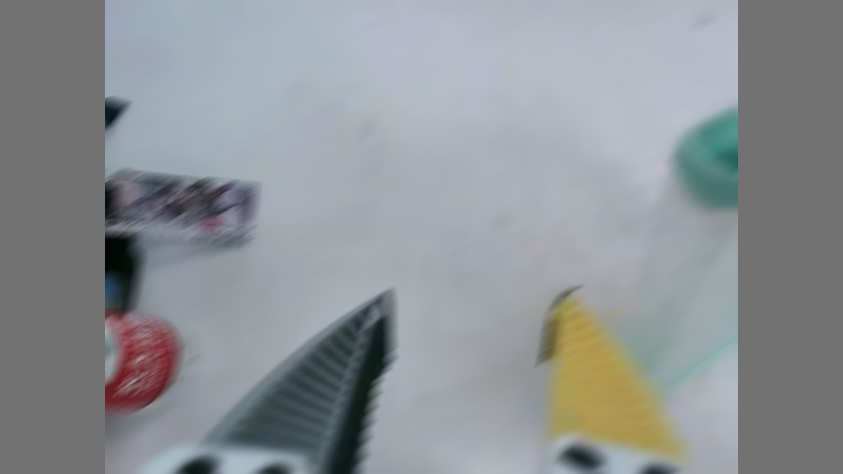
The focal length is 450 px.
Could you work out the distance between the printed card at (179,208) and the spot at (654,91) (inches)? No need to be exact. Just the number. 15
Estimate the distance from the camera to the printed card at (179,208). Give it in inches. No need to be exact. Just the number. 14
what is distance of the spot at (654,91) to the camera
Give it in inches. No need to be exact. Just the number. 13
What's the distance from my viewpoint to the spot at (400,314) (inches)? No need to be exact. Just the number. 13
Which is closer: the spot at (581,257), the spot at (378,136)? spot at (581,257)
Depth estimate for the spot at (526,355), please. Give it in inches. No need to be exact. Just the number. 12
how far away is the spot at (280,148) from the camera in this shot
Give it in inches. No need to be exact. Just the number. 15
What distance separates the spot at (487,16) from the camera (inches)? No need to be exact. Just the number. 15
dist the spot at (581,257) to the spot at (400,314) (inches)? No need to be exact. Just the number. 5
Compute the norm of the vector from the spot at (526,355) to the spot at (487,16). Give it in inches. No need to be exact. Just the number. 11
